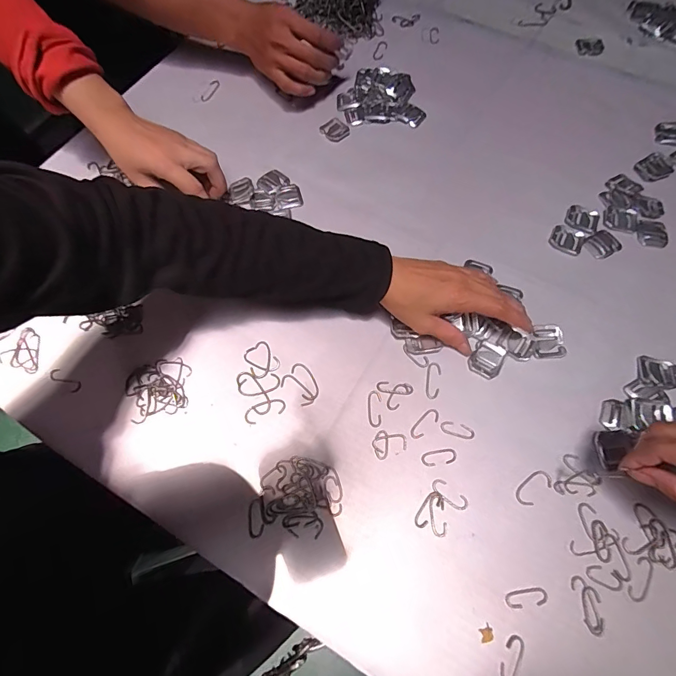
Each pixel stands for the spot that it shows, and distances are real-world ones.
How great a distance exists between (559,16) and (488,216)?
0.402m

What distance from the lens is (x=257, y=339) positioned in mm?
409

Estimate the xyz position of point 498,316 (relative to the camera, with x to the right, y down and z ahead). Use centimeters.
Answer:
(14.8, -2.0, 36.3)

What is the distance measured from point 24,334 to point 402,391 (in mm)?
395

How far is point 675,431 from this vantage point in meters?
0.276

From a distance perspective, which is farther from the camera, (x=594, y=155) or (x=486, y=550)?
(x=594, y=155)

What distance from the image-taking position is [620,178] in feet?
1.557

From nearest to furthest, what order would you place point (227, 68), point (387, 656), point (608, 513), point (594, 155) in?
point (387, 656) → point (608, 513) → point (594, 155) → point (227, 68)

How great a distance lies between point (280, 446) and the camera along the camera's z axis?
367mm

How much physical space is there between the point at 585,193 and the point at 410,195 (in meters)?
0.203

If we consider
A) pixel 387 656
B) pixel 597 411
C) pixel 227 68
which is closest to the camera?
pixel 387 656

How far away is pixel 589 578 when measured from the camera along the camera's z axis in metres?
0.320

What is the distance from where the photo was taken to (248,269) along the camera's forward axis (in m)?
0.313

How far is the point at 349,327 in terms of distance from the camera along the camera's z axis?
0.415 m

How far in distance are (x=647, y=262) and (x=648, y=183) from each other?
0.113m

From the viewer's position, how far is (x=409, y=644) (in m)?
0.308

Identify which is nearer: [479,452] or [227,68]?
[479,452]

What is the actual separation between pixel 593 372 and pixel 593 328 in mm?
49

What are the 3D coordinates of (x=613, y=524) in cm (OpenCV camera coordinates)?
(23.3, 15.8, 33.5)

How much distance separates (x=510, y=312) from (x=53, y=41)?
0.508 m

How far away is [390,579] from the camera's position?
325 mm

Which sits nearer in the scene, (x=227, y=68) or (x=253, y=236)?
(x=253, y=236)

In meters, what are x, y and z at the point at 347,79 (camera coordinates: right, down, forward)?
(0.014, -0.365, 0.559)
